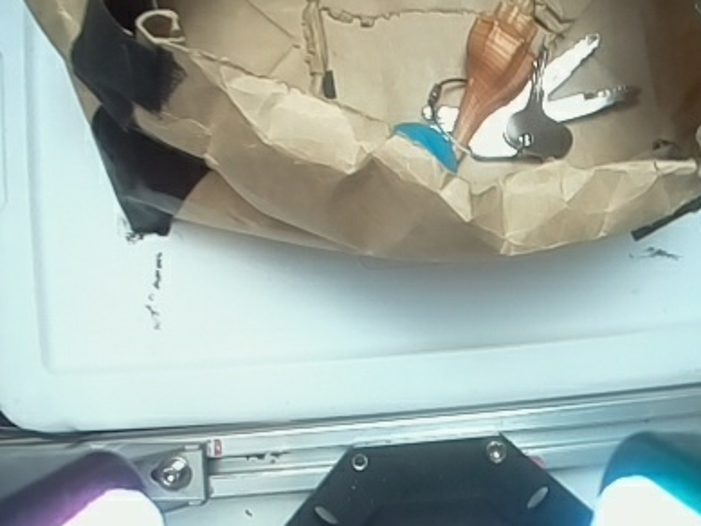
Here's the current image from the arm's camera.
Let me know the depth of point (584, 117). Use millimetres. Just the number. 277
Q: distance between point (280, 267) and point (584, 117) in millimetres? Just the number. 160
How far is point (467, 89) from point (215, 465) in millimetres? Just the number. 216
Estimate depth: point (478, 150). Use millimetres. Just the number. 275
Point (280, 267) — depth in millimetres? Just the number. 287
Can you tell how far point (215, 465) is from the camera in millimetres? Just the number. 285
